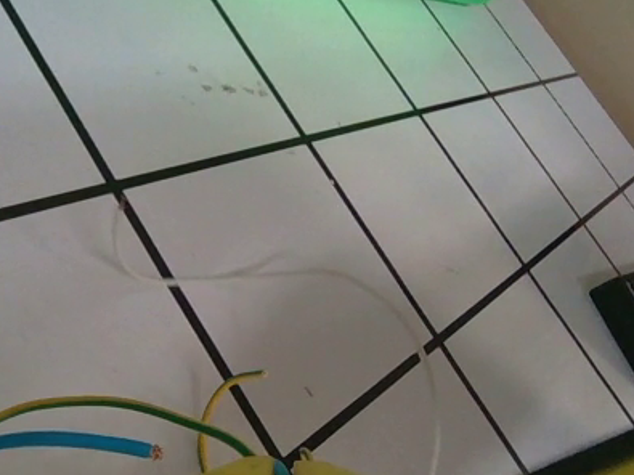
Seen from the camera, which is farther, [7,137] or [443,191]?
[443,191]

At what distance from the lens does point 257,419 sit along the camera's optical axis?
187 millimetres

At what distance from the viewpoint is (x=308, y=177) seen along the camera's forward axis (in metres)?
0.262

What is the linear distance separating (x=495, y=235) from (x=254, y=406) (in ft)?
0.624

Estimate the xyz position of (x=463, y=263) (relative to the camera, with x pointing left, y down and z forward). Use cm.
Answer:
(-6.8, 1.3, 30.1)

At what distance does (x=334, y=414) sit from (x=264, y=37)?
0.176 meters

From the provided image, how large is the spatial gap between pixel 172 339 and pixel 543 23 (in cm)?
57.6

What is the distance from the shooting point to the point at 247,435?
18.2 centimetres

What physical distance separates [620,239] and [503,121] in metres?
0.116

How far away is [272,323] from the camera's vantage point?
210 mm

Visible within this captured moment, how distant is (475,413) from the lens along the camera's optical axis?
0.252m

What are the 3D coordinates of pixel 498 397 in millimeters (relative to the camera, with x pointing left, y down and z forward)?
(-75, 66, 266)

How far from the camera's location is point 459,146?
0.361 meters

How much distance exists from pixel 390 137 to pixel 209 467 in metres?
0.199

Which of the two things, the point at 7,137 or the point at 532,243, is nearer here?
the point at 7,137

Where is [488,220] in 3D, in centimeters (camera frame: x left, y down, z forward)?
(-8.9, -0.8, 33.7)

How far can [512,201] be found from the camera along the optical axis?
0.366m

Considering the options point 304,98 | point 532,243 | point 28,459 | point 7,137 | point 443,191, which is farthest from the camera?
point 532,243

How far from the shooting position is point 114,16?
0.237 meters

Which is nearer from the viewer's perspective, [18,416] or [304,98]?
[18,416]

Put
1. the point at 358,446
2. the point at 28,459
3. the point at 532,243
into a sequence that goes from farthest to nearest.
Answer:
the point at 532,243 → the point at 358,446 → the point at 28,459

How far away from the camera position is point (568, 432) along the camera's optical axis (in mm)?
284

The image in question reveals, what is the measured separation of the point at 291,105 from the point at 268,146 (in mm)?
34
